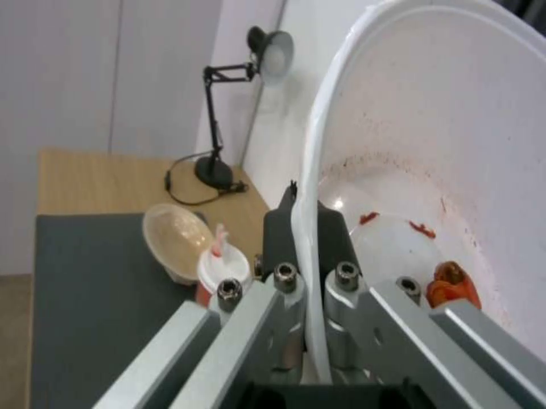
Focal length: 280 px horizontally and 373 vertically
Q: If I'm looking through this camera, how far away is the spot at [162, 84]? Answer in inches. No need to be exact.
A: 50 inches.
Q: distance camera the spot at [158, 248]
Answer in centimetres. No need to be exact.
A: It's roughly 62 centimetres from the lens.
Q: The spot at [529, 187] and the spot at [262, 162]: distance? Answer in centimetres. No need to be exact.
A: I get 96 centimetres.
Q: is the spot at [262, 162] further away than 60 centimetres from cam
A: yes
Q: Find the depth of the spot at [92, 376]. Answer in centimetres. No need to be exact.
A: About 45 centimetres from the camera.
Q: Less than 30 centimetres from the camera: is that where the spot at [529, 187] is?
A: yes
